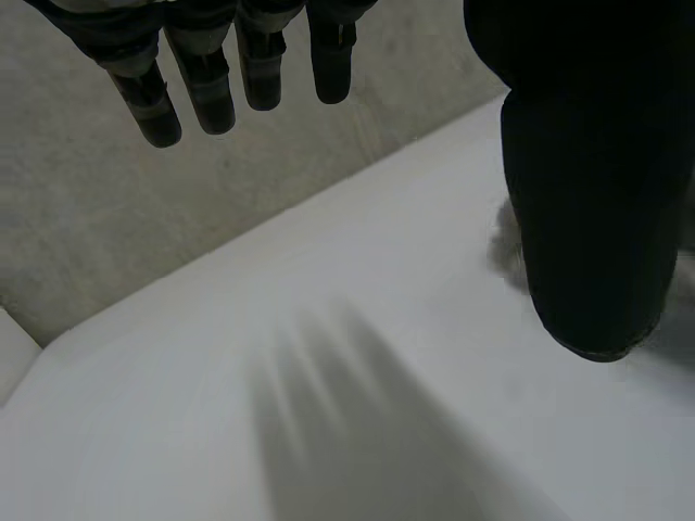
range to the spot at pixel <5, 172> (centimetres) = 54.1
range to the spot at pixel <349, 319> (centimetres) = 31.4
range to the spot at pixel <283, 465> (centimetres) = 22.0
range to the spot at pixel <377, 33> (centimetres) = 63.5
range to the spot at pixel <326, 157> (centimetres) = 66.9
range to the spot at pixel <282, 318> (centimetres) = 36.1
